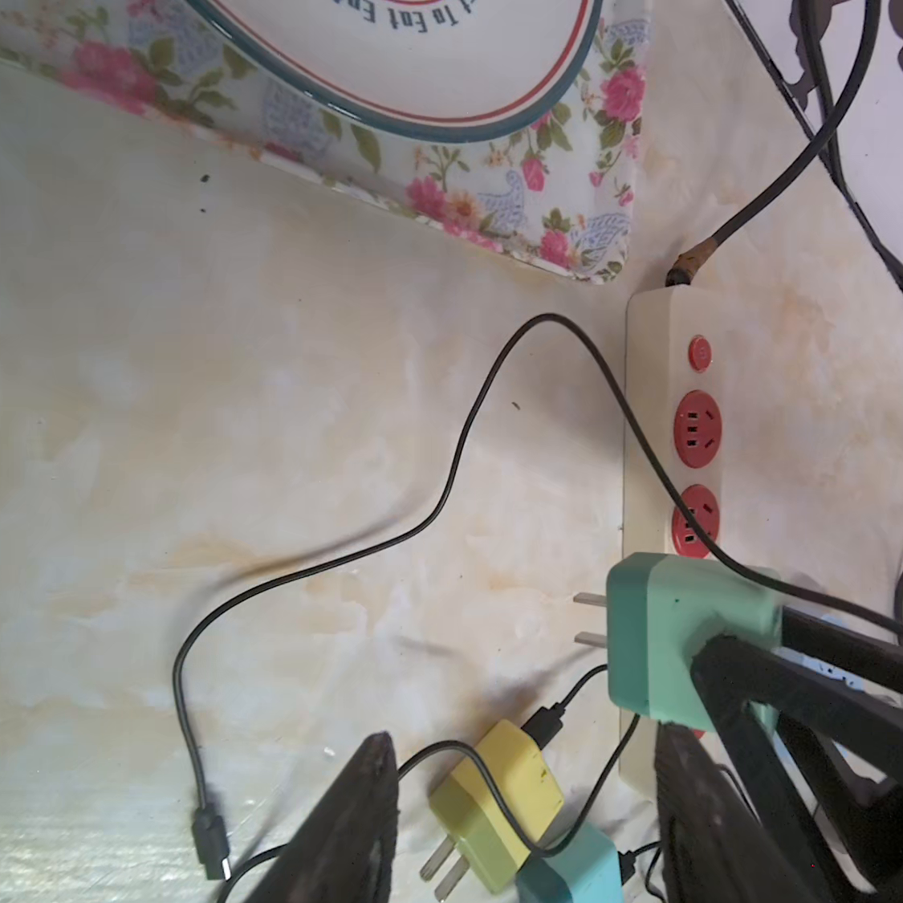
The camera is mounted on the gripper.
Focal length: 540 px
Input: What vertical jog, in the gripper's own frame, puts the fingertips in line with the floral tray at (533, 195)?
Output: up: 0.080 metres
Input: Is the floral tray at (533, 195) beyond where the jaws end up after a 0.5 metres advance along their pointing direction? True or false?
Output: false
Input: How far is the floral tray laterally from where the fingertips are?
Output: right: 0.006 metres
